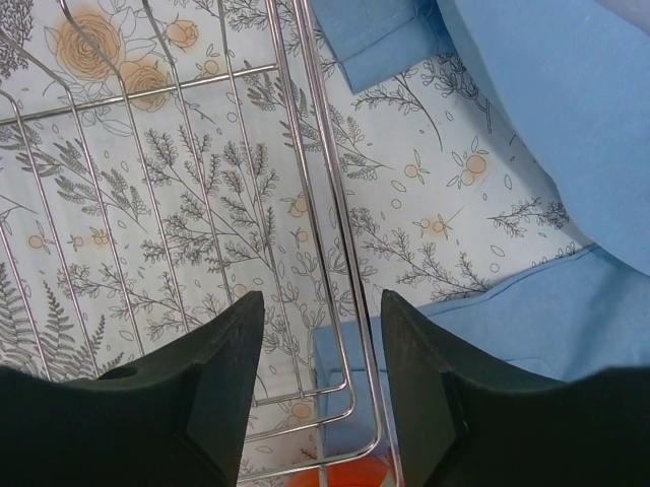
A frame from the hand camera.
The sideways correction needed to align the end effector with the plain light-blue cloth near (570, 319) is 17 cm to the right.
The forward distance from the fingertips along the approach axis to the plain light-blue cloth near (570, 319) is 5 cm.
